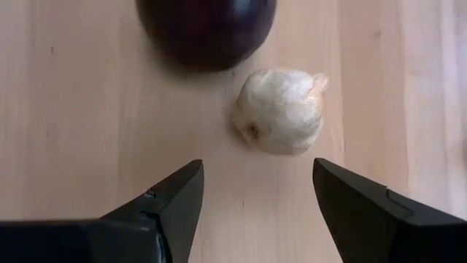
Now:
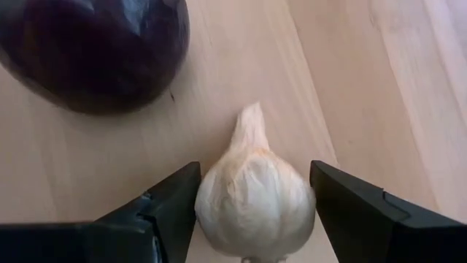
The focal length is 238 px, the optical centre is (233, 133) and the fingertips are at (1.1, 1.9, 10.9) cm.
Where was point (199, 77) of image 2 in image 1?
[258, 65]
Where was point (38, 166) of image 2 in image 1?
[113, 100]
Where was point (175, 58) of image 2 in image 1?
[258, 44]
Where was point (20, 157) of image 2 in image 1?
[102, 87]
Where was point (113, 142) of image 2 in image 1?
[177, 97]
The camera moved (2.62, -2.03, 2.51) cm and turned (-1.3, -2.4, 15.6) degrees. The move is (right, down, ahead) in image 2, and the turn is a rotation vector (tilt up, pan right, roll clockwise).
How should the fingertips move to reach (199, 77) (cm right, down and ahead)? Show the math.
In image 1: (258, 65)
Lens distortion: small
With the camera's turn undone = (258, 65) rotated by (1.3, 2.4, -15.6) degrees = (248, 53)
Shift in x = 248 - 199 = 49 px
Pixels from centre = 248 - 233 = 15 px
Depth = (focal length · move right - pixels from centre · move ahead) / shift = (238 · 2.62 - 15 · 2.51) / 49 = (623.56 - 37.65) / 49 = 585.91 / 49 = 12.0 cm
Right of the camera = (x - centre x) · depth / focal length = (199 - 233) · 12.0 / 238 = -1.7 cm
Down from the camera = (y - centre y) · depth / focal length = (77 - 133) · 12.0 / 238 = -2.8 cm
Offset = (right, down, depth) - fingertips = (-1.7, -2.8, 12.0) - (1.1, 1.9, 10.9) = (-2.8, -4.7, 1.1) cm
Would closing now pinch that exact spot? no
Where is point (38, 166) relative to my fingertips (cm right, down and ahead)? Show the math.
In image 1: (113, 100)
Lens distortion: small
With the camera's turn undone = (113, 100) rotated by (1.3, 2.4, -15.6) degrees = (120, 127)
Shift in x = 120 - 38 = 82 px
Pixels from centre = 120 - 233 = -113 px
Depth = (focal length · move right - pixels from centre · move ahead) / shift = (238 · 2.62 - (-113) · 2.51) / 82 = (623.56 - (-283.63)) / 82 = 907.19 / 82 = 11.1 cm
Right of the camera = (x - centre x) · depth / focal length = (38 - 233) · 11.1 / 238 = -9.1 cm
Down from the camera = (y - centre y) · depth / focal length = (166 - 133) · 11.1 / 238 = 1.5 cm
Offset = (right, down, depth) - fingertips = (-9.1, 1.5, 11.1) - (1.1, 1.9, 10.9) = (-10.2, -0.4, 0.2) cm
Would closing now pinch that exact spot? no
